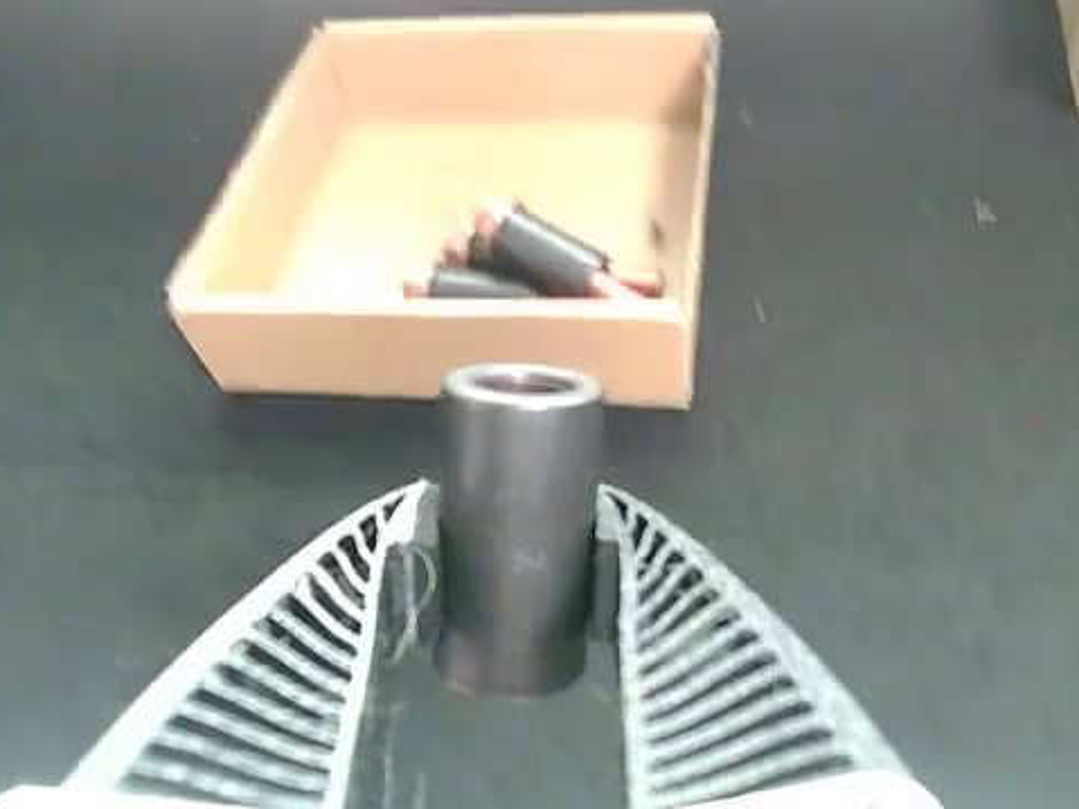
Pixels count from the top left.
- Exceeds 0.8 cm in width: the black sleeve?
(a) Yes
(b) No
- a
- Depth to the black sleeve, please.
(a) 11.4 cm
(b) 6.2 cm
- a
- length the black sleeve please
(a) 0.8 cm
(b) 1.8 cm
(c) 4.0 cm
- c
